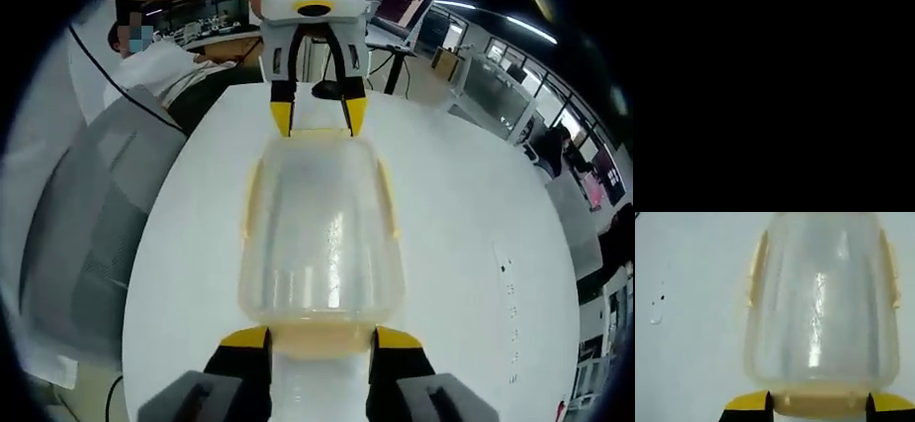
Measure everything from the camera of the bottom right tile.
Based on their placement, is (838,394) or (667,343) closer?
(838,394)

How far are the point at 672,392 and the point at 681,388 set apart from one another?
0.080 feet

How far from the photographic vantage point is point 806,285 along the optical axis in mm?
194

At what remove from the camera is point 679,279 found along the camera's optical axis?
359 millimetres

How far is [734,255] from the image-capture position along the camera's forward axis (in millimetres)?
324

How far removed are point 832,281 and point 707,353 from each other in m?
0.20

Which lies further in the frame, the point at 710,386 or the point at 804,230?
the point at 710,386

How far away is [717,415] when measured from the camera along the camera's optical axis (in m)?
0.24

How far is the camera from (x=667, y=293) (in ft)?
1.18

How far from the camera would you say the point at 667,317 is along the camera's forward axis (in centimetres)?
33.5

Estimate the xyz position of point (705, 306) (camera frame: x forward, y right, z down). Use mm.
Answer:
(306, -116, -15)

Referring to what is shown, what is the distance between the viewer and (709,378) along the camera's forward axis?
0.858ft

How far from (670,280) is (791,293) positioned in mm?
304

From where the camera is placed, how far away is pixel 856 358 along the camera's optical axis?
0.530ft

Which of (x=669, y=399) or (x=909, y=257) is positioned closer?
(x=909, y=257)

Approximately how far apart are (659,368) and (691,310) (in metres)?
0.13

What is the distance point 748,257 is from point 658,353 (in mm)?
247

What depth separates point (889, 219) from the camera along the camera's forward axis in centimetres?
24.8

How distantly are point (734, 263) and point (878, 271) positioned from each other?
229 mm

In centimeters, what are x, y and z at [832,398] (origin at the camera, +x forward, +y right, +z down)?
(10.8, 3.3, 5.1)

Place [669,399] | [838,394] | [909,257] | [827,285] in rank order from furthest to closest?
[669,399] → [909,257] → [827,285] → [838,394]

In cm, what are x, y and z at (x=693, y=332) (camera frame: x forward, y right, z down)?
(29.8, -13.4, 2.7)

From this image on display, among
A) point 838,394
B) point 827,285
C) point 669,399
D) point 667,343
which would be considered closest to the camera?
point 838,394
